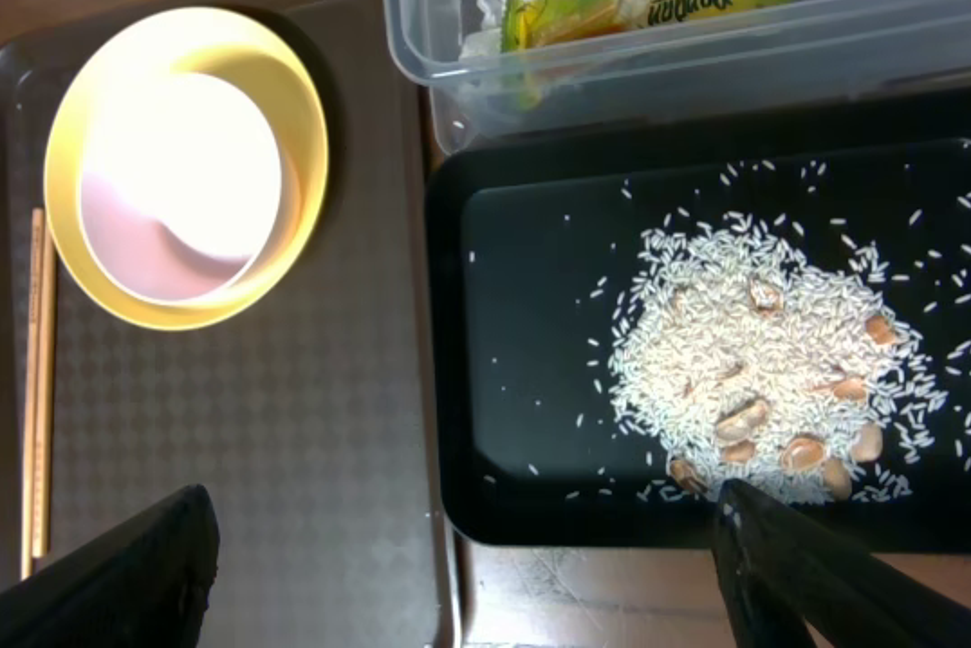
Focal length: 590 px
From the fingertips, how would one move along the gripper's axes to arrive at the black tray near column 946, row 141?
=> 22.3 cm right; 3.6 cm up; 20.3 cm forward
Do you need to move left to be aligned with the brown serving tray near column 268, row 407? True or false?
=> true
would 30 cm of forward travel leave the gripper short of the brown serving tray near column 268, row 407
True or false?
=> false
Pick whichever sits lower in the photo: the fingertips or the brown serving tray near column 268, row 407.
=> the fingertips
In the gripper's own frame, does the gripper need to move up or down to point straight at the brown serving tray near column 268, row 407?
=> down
